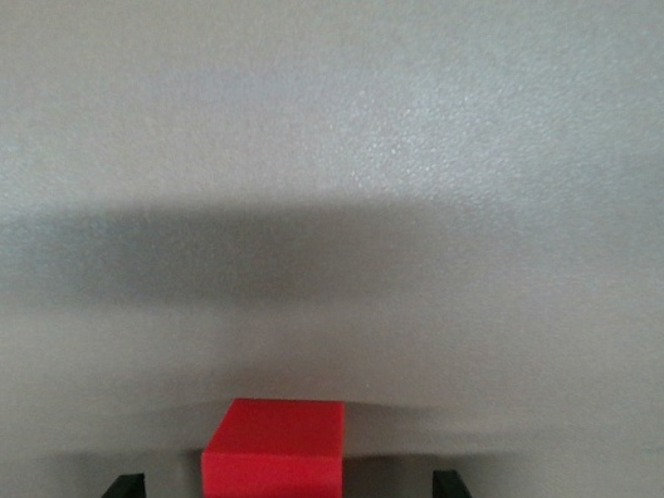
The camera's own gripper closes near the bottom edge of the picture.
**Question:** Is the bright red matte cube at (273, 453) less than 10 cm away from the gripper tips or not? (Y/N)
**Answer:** Y

